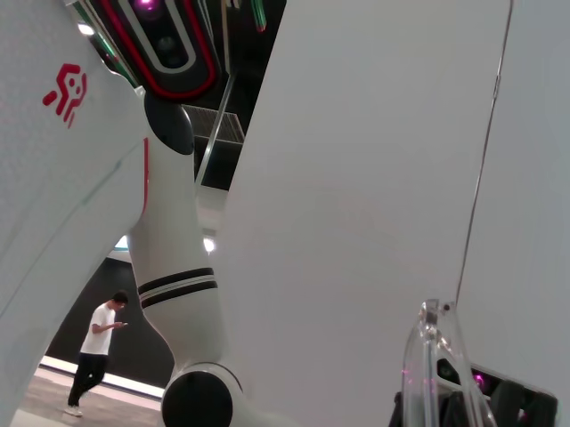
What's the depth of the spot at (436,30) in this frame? 0.920 metres
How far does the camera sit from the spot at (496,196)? 0.816 metres
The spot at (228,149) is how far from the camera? 4.067 metres
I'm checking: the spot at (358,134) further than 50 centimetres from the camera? Yep
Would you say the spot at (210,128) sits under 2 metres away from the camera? Nope
